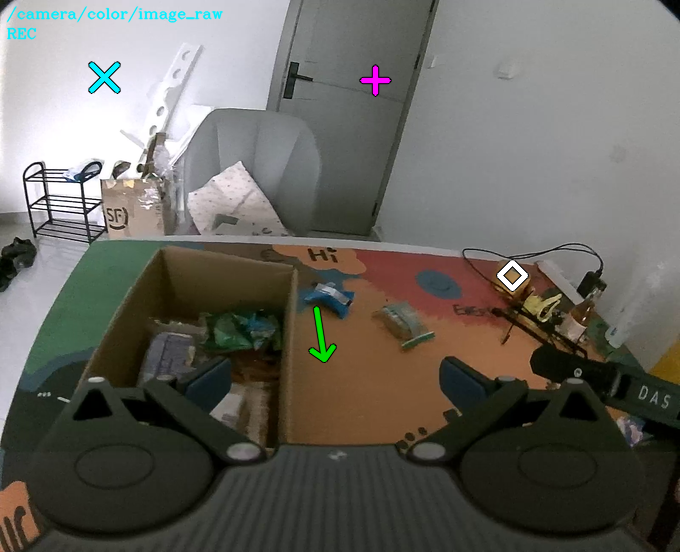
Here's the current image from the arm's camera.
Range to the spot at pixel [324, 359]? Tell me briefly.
Estimated at 37.2 cm.
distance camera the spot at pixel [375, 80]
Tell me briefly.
Looks like 165.2 cm.
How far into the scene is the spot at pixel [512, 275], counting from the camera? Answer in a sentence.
I'd say 57.9 cm.
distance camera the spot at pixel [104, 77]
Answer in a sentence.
I'd estimate 117.0 cm.
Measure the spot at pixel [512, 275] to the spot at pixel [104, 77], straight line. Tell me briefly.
Estimated: 218.2 cm.
